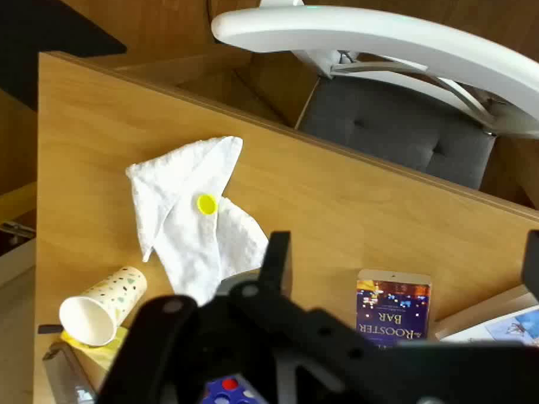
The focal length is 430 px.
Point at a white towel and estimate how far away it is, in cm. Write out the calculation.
Position in the image: (209, 246)
Edges: (139, 238), (244, 211)
Apparent size = sqrt((244 - 139)**2 + (238 - 211)**2) = 108 px
Physical size ~ 16.6 cm
Depth = focal length * physical size / apparent size = 430 * 16.6 / 108 = 66.1 cm
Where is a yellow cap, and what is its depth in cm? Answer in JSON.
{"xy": [206, 201], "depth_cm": 62.9}
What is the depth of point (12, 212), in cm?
106.4
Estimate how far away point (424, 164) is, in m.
0.844
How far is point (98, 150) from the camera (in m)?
0.656
